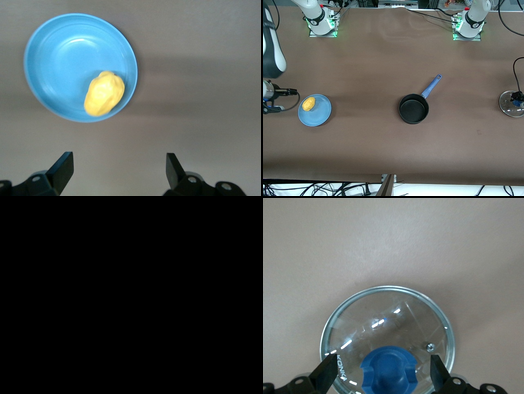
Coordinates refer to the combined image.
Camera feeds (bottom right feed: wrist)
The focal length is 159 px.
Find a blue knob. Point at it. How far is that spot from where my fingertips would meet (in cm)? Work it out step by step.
Where the fingertips would meet: at (384, 357), depth: about 16.4 cm
Blue knob: at (387, 371), depth: about 15.6 cm
Ahead = object depth - fingertip depth = 15.6 - 16.4 = -0.8 cm
Right of the fingertips: about 0.3 cm
Down from the fingertips: about 1.1 cm
Distance = sqrt(ahead^2 + right^2 + down^2) = sqrt((-0.8)^2 + 0.3^2 + 1.1^2) = 1.4 cm
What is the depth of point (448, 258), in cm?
19.1
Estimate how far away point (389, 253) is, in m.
0.187
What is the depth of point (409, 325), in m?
0.198
